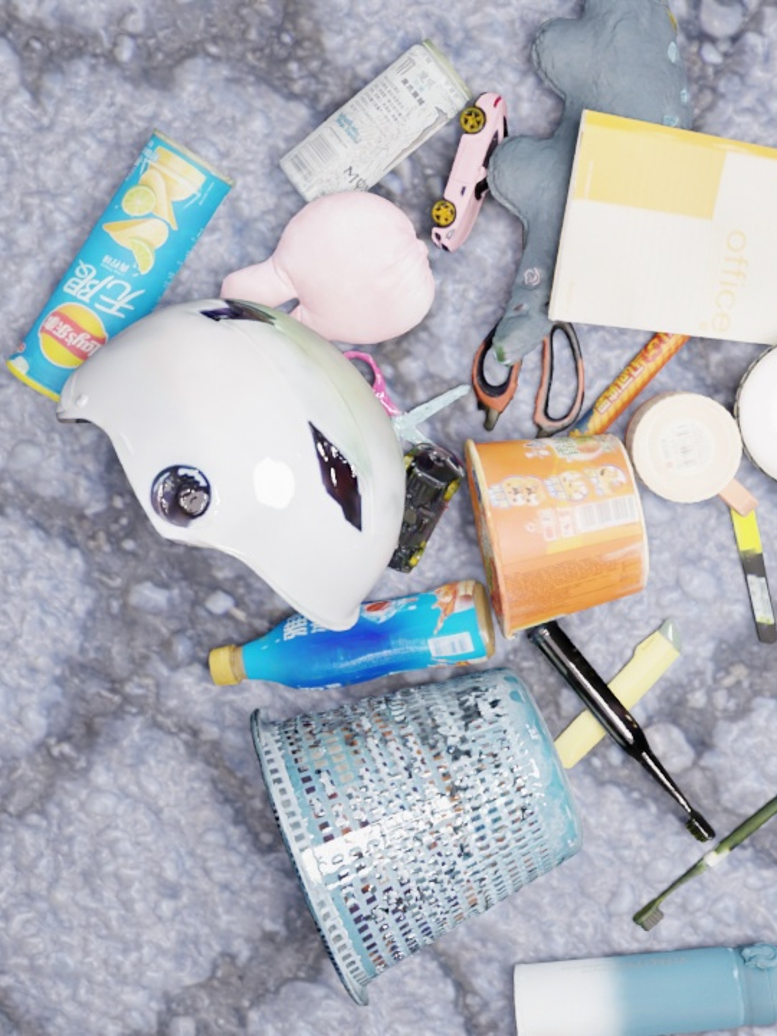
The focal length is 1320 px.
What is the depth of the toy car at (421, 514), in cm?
102.8
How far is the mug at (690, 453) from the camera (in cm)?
98.6
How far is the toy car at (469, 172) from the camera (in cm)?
99.4
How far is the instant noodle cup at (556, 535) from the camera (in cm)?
97.8
